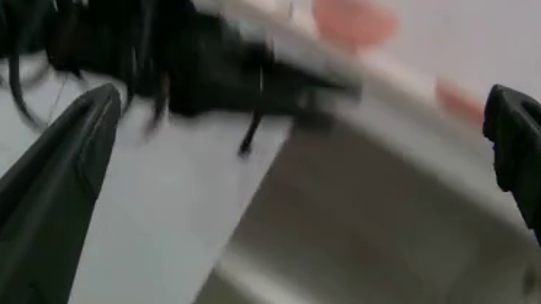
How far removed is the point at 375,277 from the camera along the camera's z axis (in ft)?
2.965

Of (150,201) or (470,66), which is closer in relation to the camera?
(150,201)

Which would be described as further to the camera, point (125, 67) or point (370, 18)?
point (370, 18)

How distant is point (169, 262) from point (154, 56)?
1.690 feet

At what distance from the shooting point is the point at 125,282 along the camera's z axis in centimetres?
79.5

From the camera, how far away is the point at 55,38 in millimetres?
308

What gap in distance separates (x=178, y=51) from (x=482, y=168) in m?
0.400

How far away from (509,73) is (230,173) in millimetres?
731

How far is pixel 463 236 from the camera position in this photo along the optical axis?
3.308ft

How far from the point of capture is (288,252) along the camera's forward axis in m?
0.828

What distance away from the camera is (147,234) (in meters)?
0.767

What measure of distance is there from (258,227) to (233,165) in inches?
7.76

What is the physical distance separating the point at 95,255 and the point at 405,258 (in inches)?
24.82

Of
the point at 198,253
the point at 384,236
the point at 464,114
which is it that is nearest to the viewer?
the point at 464,114

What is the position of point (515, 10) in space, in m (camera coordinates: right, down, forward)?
(0.549, -0.317, 1.039)

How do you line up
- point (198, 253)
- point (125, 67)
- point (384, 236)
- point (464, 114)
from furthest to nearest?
1. point (384, 236)
2. point (198, 253)
3. point (464, 114)
4. point (125, 67)

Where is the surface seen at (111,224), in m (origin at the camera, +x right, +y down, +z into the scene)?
(-0.266, 0.120, 0.796)

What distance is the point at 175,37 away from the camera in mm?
306

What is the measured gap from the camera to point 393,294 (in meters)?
0.880

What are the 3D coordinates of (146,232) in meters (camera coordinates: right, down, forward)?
(-0.200, 0.126, 0.767)

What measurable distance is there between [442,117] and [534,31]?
0.651m

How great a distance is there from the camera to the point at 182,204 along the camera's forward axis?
73.3 cm

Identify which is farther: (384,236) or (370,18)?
(384,236)
